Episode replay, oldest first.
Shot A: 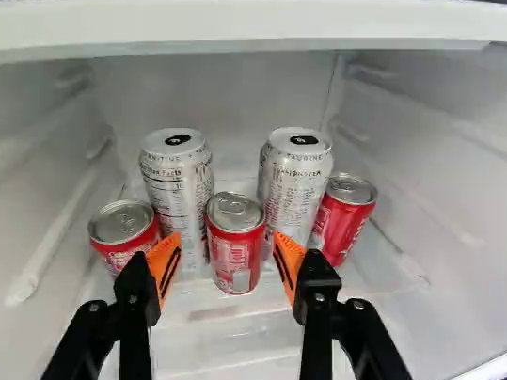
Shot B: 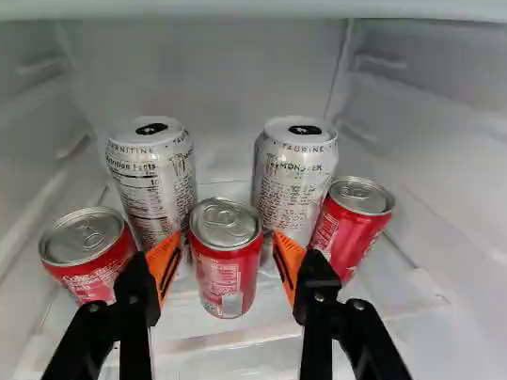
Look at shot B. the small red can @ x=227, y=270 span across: 5.0 cm
